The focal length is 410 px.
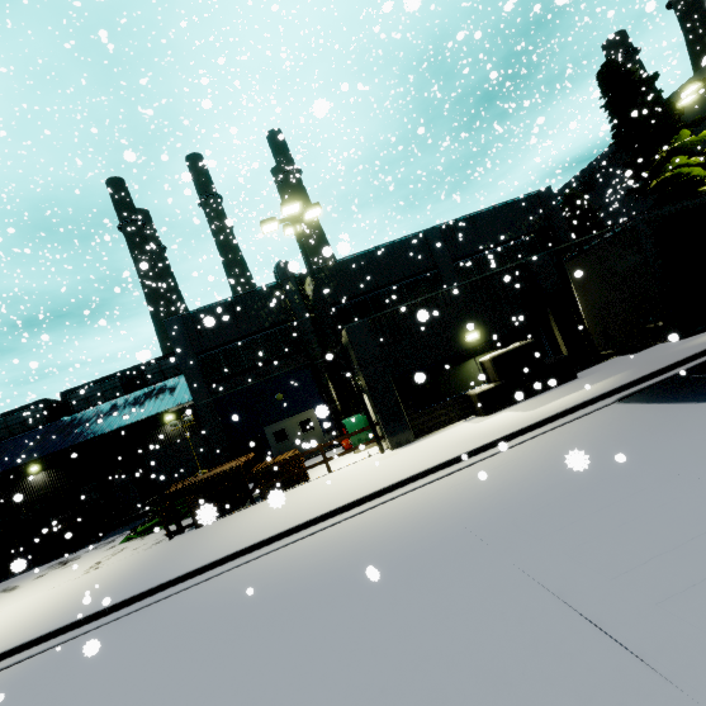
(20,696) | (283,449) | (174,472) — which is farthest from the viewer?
(174,472)

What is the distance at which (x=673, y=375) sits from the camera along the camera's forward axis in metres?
11.6

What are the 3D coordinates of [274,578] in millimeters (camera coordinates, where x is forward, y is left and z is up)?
(8003, 1598, -4587)

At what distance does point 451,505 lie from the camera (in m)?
8.33

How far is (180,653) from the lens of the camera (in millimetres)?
6409

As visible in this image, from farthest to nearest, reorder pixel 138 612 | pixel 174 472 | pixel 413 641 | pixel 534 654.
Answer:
pixel 174 472, pixel 138 612, pixel 413 641, pixel 534 654

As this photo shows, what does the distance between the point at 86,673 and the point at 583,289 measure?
45.4 feet

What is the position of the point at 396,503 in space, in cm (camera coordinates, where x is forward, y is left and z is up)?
(975, -104, -369)

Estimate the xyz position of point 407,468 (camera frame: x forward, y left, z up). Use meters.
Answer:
(11.63, -1.56, -3.36)

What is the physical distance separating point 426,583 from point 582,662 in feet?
8.11

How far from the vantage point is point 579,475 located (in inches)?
293

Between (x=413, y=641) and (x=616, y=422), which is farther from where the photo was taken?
(x=616, y=422)

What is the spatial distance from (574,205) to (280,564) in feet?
155

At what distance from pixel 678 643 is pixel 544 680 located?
1159 millimetres

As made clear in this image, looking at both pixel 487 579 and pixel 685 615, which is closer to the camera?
pixel 685 615

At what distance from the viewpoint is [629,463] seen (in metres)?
7.20

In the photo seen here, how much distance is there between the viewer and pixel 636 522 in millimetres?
5359

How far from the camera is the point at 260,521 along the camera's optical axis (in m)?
12.0

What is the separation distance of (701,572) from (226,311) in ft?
73.3

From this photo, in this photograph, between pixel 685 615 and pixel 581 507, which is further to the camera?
pixel 581 507

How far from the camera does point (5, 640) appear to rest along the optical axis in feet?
32.1

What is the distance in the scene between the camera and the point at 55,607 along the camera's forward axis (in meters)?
11.1

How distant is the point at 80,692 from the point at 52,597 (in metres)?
8.28
